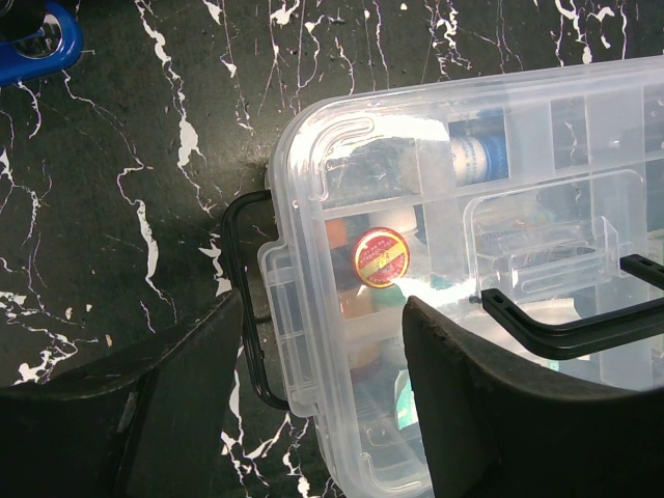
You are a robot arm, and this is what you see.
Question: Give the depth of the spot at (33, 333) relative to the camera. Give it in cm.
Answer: 24.4 centimeters

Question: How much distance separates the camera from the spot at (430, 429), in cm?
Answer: 10.7 centimeters

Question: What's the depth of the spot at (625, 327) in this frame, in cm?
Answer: 13.3 centimeters

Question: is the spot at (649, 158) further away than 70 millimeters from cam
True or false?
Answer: True

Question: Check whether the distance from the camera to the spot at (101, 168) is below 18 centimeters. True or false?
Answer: False

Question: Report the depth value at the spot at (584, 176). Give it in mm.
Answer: 161 millimeters

